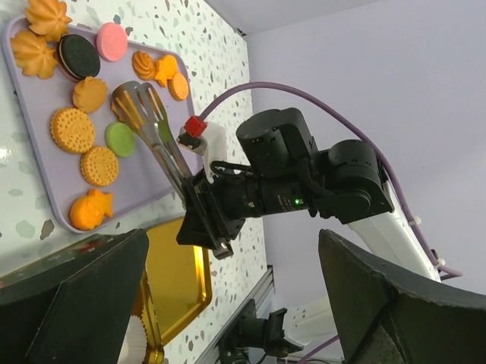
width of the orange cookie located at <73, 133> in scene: 44 mm
